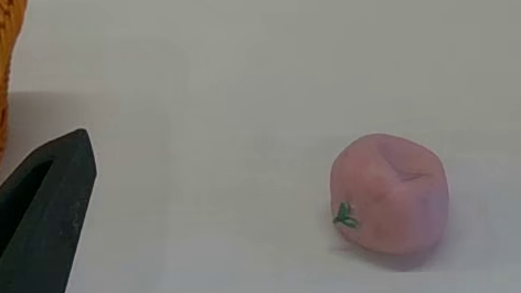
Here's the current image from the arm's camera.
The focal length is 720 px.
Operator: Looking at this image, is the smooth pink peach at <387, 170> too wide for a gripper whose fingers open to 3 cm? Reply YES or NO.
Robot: YES
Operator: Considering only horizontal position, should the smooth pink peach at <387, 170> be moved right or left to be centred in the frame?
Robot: left
